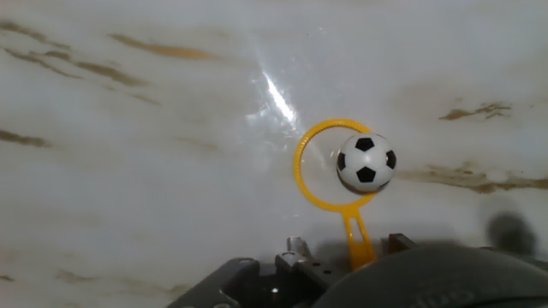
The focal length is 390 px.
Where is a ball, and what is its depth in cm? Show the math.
Position in the image: (366, 159)
Endpoints: (337, 162), (396, 162)
Size in the image = 396 - 337 = 59 px
Actual size ≈ 3.3 cm
Distance = focal length · actual size / size in the image = 390 · 3.3 / 59 = 21.8 cm
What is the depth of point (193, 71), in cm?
26.2
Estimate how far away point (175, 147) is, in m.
0.259
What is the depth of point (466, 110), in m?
0.252
